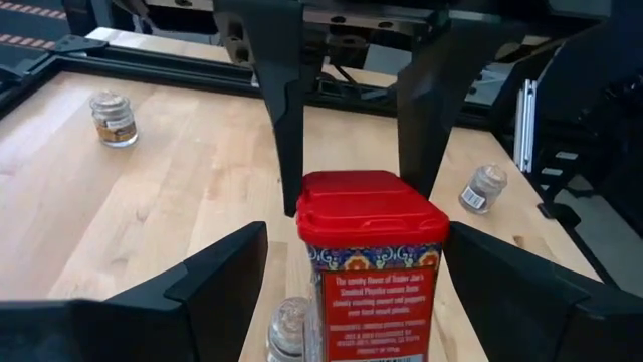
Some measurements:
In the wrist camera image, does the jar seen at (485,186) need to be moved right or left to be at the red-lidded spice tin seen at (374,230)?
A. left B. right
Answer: A
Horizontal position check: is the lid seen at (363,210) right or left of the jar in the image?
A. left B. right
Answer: A
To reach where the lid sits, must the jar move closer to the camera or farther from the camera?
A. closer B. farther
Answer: A
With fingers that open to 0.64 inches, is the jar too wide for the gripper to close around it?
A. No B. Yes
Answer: B
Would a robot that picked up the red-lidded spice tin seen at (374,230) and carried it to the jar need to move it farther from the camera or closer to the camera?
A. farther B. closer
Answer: A
